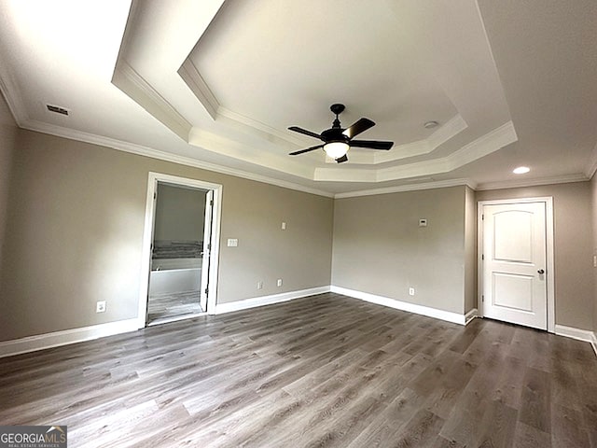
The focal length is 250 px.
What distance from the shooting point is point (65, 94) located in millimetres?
2131

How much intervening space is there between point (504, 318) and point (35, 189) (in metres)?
6.86

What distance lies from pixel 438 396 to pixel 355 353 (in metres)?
0.96

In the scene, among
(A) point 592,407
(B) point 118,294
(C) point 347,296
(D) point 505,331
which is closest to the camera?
(A) point 592,407

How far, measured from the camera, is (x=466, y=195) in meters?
4.31

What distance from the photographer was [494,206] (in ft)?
14.7

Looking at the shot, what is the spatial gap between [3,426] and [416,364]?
343cm

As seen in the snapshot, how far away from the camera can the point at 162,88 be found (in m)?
2.28

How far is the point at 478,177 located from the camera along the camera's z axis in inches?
164

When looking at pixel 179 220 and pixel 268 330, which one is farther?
pixel 179 220

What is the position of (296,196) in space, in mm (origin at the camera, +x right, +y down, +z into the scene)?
(-50, -591, 5406)

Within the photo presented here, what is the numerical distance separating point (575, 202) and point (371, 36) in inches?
169

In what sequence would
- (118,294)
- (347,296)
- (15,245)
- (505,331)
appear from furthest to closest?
(347,296), (505,331), (118,294), (15,245)

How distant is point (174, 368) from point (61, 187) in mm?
2417

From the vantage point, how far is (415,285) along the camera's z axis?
4.75 m

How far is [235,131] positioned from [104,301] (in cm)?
270

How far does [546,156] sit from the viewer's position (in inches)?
120

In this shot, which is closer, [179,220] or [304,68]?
[304,68]

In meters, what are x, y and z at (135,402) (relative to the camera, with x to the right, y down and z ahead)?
(-1.27, 1.40, 1.97)

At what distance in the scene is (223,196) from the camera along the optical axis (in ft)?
14.1

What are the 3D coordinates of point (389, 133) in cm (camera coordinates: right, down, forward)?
(119, -119, 330)

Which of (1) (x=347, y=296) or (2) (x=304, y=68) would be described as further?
(1) (x=347, y=296)

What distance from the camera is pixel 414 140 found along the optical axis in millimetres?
3568
